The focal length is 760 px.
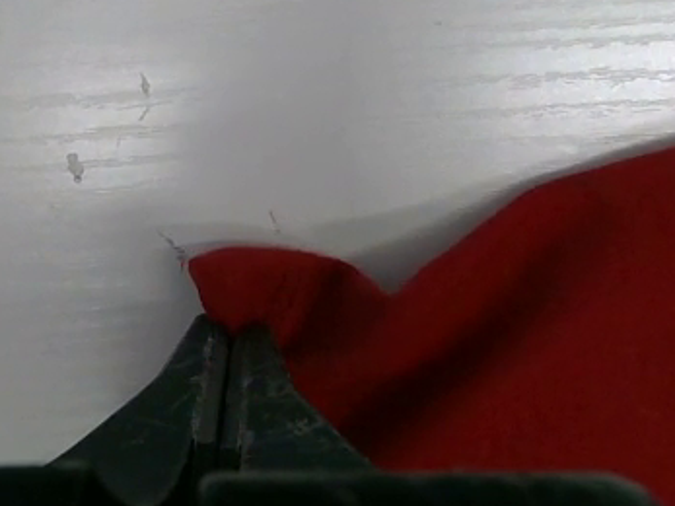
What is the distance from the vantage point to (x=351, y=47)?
0.458 feet

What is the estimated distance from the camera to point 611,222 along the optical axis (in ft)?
0.480

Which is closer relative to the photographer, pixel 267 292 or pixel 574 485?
pixel 574 485

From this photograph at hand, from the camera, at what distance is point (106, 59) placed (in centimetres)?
13.5

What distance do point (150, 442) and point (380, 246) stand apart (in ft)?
0.244

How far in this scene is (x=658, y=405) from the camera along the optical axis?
0.153 meters

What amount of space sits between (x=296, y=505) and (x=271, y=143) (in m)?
0.114

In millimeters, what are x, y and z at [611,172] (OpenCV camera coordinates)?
(51, -15, 147)

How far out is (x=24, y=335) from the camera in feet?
0.475

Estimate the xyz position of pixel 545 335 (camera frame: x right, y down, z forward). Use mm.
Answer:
(39, 16, 147)

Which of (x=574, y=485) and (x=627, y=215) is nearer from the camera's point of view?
(x=574, y=485)

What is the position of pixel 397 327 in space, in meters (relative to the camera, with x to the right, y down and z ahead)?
(0.011, 0.014, 0.144)

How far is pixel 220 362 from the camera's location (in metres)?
0.115

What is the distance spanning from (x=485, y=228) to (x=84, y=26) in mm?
83

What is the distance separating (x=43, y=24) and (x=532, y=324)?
10.6 cm

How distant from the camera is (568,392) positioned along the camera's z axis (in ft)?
0.492

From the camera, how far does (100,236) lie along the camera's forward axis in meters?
0.142

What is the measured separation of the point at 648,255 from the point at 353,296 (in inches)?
2.19

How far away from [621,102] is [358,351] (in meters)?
0.068

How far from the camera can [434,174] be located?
147 millimetres

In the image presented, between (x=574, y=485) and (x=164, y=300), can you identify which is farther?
(x=164, y=300)
